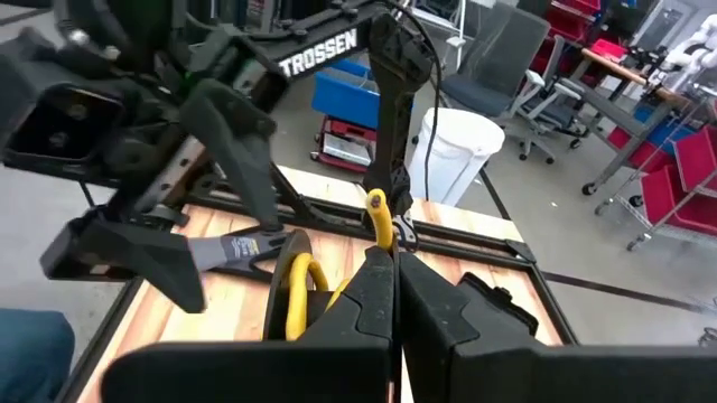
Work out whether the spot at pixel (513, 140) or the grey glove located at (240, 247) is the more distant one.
The spot at pixel (513, 140) is farther.
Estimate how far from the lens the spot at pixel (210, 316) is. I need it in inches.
Around 19.8 inches.
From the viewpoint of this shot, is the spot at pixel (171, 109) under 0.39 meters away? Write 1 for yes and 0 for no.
1
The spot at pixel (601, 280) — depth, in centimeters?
It's about 230.6 centimeters away.
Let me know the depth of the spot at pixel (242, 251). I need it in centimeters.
I'd estimate 59.3 centimeters.
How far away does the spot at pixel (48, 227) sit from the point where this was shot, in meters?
That's 1.377 meters.
